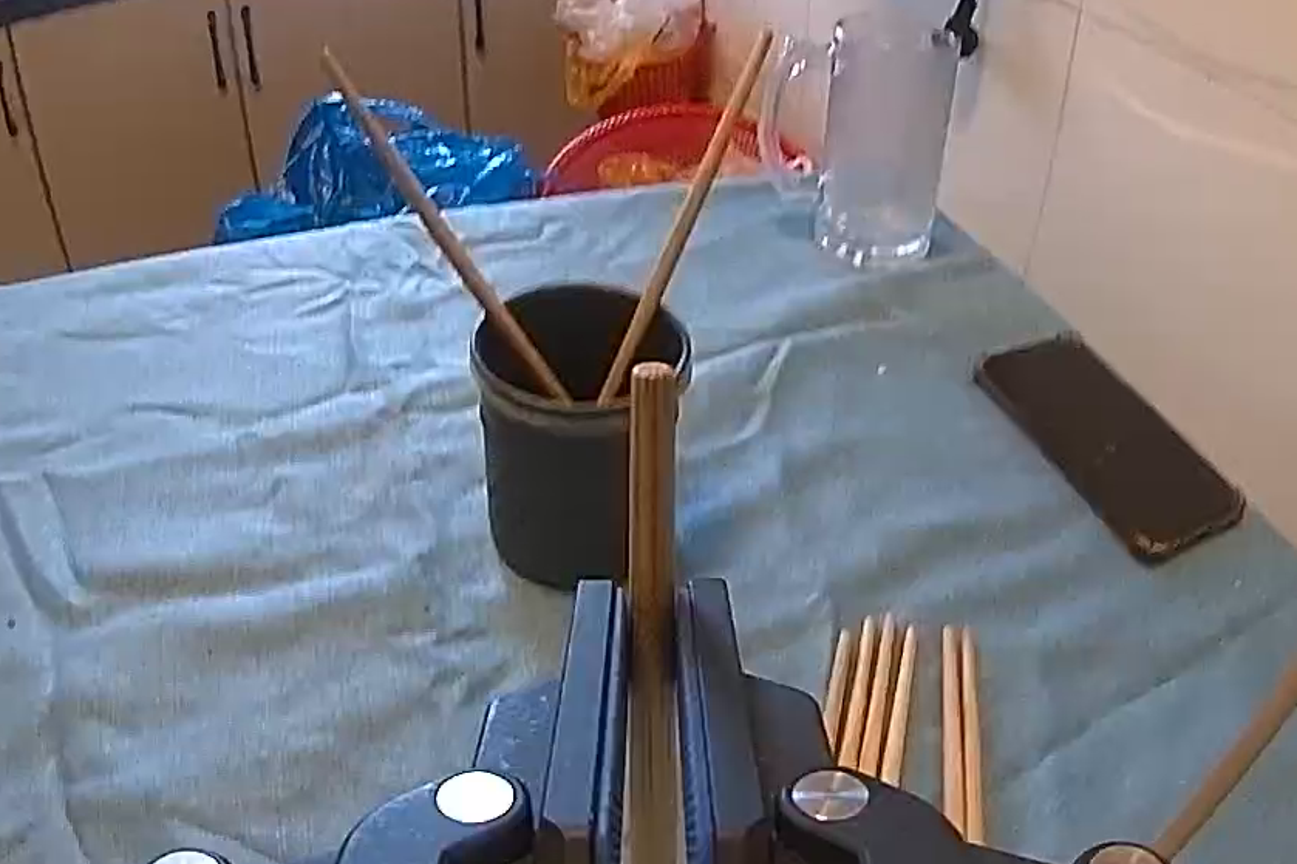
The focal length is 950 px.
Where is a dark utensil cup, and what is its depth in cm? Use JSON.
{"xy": [552, 458], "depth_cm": 33.5}
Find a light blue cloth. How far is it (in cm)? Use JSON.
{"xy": [183, 585], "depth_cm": 36.3}
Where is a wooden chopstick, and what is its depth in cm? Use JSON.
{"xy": [750, 74], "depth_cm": 34.6}
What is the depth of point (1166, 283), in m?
0.619
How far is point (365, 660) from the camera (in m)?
0.342
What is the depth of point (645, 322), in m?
0.363
